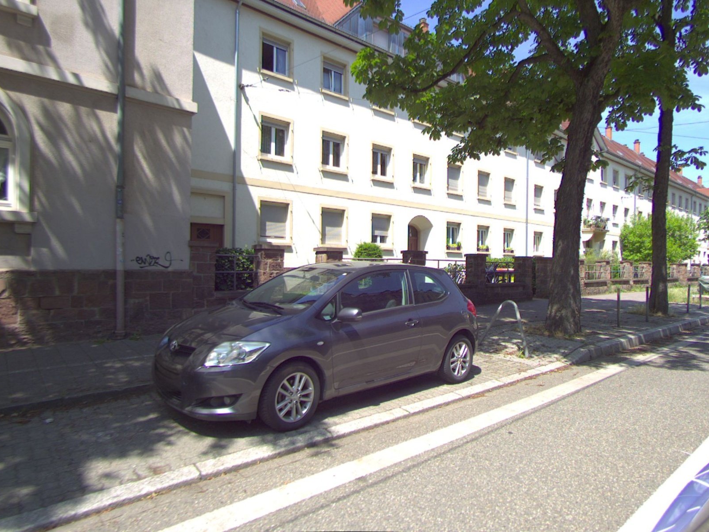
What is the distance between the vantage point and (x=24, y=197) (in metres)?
6.57

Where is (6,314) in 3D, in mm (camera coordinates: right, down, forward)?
(-5091, 677, 6417)

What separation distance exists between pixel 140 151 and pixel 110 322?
287 centimetres

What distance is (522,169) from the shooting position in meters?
27.6

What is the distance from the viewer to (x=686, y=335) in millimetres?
10221

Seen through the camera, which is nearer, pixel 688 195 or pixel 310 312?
pixel 310 312

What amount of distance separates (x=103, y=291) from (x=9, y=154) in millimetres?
2365

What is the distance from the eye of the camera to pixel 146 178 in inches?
304

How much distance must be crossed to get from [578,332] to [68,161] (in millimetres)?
9460

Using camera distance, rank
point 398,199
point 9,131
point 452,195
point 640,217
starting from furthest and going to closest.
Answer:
1. point 640,217
2. point 452,195
3. point 398,199
4. point 9,131

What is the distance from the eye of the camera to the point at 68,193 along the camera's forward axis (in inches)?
273

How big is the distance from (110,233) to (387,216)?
14.1 m

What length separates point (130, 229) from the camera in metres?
7.56

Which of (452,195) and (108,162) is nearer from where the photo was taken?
(108,162)

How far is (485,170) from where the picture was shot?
24880mm

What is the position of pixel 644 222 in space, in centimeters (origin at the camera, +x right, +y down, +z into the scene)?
(2489, -360, 3786)

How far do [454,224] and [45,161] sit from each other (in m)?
19.5

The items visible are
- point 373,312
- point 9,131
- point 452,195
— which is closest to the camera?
point 373,312

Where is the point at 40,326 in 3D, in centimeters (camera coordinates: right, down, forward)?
(-478, 88, 668)

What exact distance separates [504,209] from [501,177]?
1.78 meters

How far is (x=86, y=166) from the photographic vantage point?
7101mm

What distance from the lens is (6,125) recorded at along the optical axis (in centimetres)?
650
